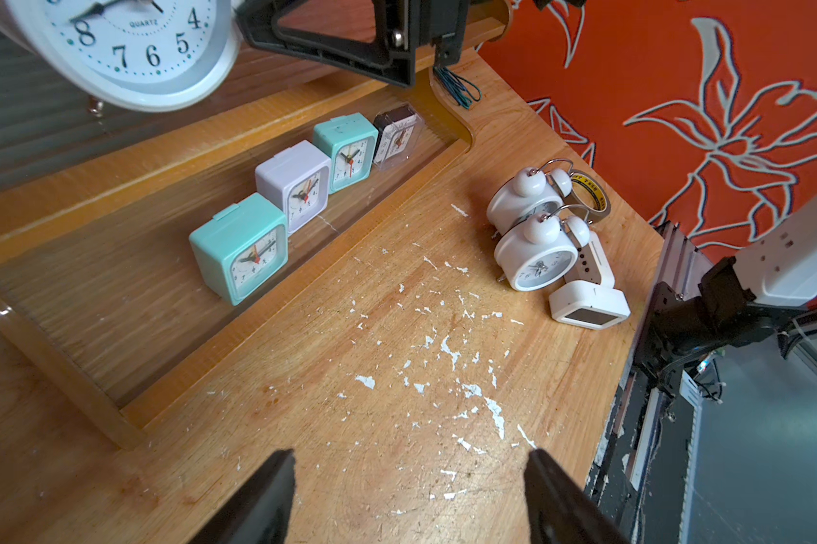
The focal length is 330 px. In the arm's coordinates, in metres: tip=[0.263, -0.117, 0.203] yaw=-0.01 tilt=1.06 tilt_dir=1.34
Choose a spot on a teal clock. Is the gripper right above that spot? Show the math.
Teal clock: at (241, 242)
Where the gripper would land: (314, 480)
Gap right in the image ≈ -0.079 m
Gap up in the image ≈ 0.131 m
Image right, in the arm's axes = (cos(yaw), sin(yaw)) = (cos(-0.01), sin(-0.01)) = (1.000, -0.010)
Image up, in the arm's axes = (-sin(yaw), cos(yaw)) = (0.010, 1.000)
Move = gap right × image right + gap up × image up = -0.079 × (1.000, -0.010) + 0.131 × (0.010, 1.000) = (-0.078, 0.132) m
Goal = tip + move = (0.263, -0.117) + (-0.078, 0.132) = (0.185, 0.015) m
Distance to move = √((-0.078)² + 0.132²) = 0.153 m
Lined up (within 0.02 m)? 0.153 ≥ 0.02, so no
